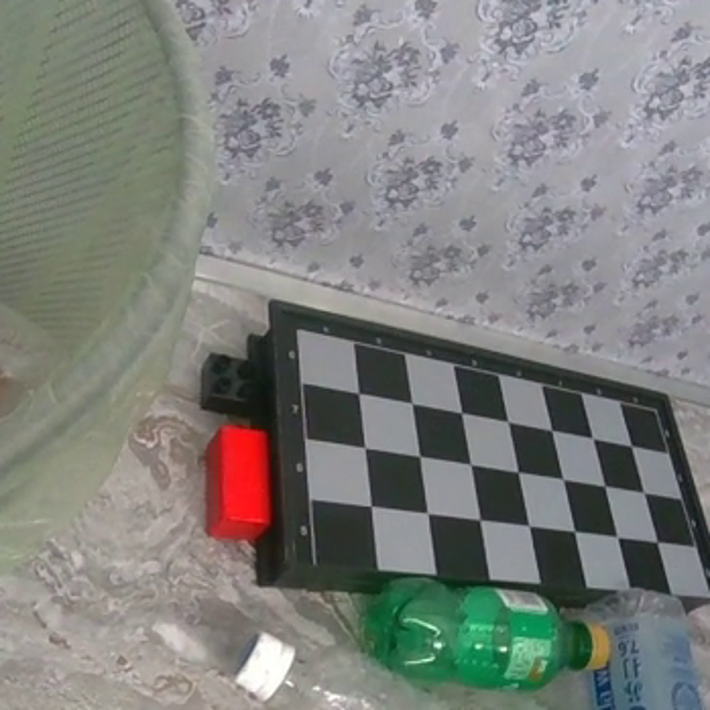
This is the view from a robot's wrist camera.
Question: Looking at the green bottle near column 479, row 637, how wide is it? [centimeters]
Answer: I'd estimate 5.6 centimeters.

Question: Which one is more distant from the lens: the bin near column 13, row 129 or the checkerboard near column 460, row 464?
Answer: The checkerboard is the more distant one.

